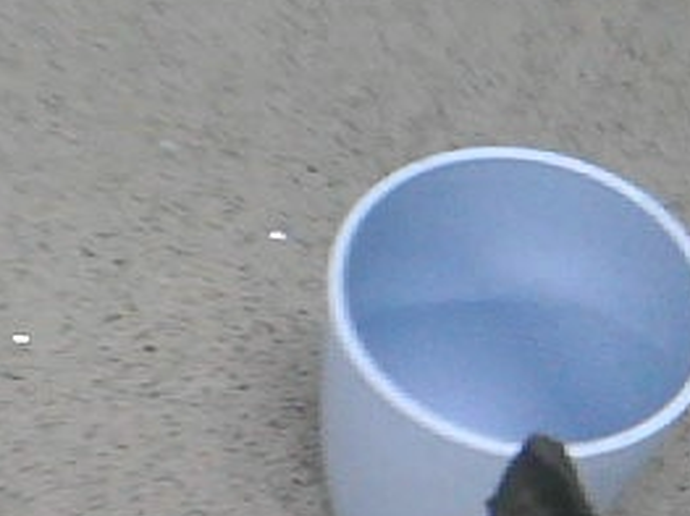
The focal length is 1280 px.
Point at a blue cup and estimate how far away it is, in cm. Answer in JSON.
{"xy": [520, 294], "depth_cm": 31.0}
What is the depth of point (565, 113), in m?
0.435
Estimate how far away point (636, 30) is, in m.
0.460
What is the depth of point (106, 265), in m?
0.397
